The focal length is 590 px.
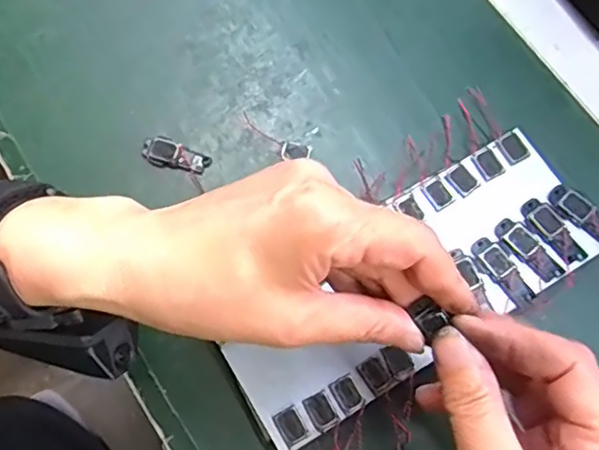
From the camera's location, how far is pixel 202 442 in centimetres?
30.9

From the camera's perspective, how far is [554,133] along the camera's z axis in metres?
0.345

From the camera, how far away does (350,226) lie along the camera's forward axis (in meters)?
0.205

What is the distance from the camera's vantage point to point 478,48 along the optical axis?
1.180 ft

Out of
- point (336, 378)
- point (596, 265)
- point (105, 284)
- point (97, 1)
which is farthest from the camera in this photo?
point (97, 1)

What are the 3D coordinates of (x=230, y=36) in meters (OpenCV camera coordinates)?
(-0.042, -0.116, 0.366)

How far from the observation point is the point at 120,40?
14.50 inches

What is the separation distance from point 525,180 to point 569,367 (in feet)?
0.433

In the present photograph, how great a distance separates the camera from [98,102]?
356mm

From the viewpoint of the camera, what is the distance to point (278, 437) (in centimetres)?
29.3

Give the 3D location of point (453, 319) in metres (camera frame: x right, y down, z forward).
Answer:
(0.061, 0.037, 0.236)

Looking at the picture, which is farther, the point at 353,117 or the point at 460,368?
the point at 353,117

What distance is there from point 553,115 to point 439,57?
0.245 ft

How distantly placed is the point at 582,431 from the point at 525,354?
0.032m

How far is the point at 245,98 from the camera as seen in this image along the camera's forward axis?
35.5cm

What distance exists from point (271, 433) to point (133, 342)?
0.082 metres

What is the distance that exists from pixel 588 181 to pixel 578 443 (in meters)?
0.181

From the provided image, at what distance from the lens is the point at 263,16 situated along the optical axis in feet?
1.213

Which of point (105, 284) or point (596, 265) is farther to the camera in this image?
point (596, 265)

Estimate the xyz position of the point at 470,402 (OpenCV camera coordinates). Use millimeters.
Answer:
(65, 67, 224)

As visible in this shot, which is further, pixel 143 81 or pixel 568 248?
pixel 143 81

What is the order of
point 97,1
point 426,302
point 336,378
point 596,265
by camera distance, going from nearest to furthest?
point 426,302, point 336,378, point 596,265, point 97,1

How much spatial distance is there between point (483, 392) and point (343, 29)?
0.774 ft
